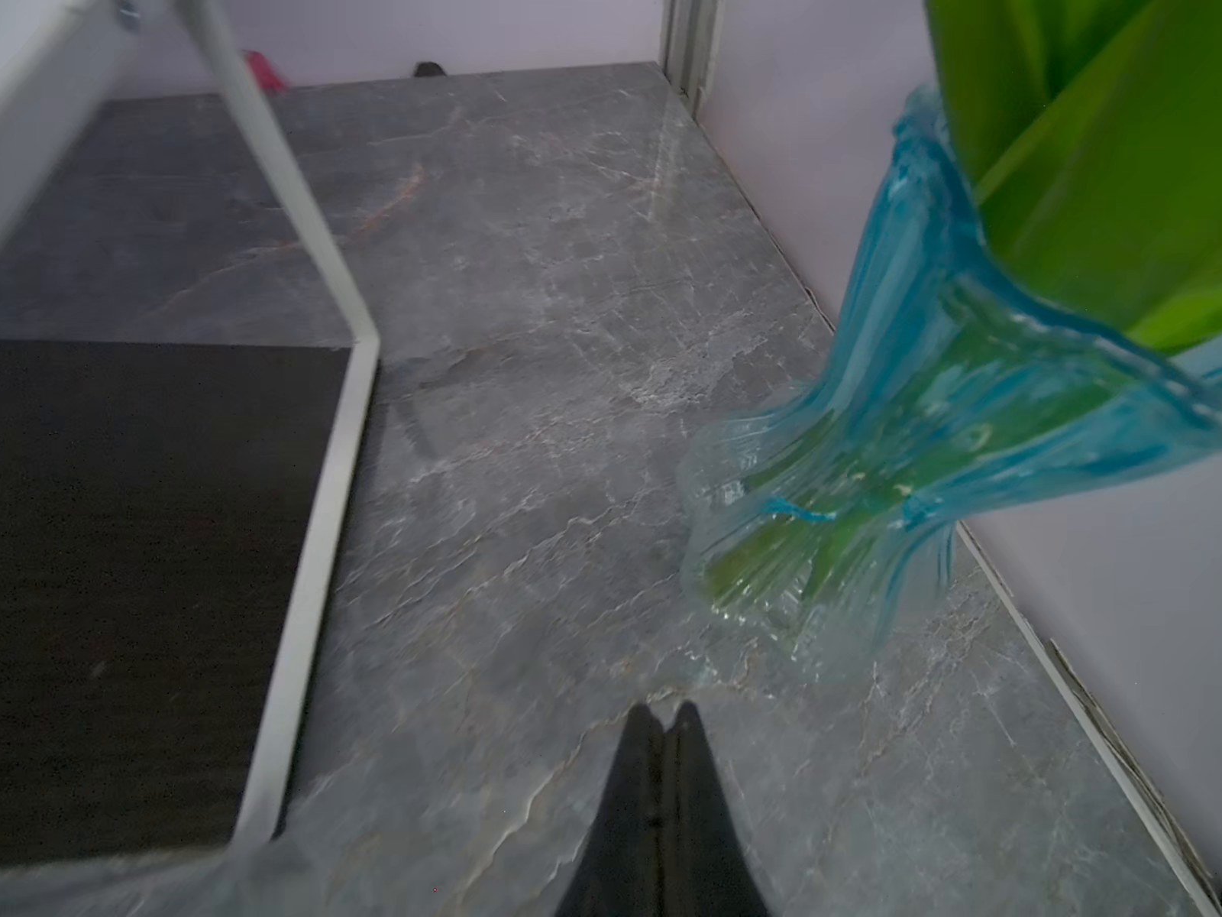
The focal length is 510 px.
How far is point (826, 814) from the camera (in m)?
0.210
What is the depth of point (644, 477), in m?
0.269
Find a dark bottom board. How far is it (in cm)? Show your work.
Position in the image: (119, 469)
Edges: (133, 345), (133, 850)
Apparent span = 850 - 345 = 505 px
Actual span ~ 20.7 cm
Distance from the camera = focal length * actual span / apparent span = 510 * 20.7 / 505 = 20.9 cm
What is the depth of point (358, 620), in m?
0.217
